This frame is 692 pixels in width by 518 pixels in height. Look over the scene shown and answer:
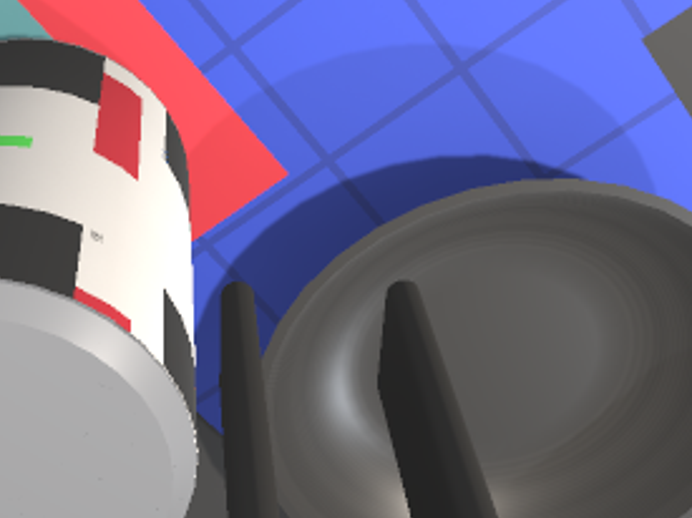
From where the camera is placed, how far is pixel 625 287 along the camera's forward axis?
30.9 centimetres

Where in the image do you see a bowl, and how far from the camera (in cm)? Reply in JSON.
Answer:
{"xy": [549, 368], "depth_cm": 32.1}

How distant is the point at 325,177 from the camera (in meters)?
0.28

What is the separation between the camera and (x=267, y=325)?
30.7cm

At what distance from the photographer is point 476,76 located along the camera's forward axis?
27.6cm
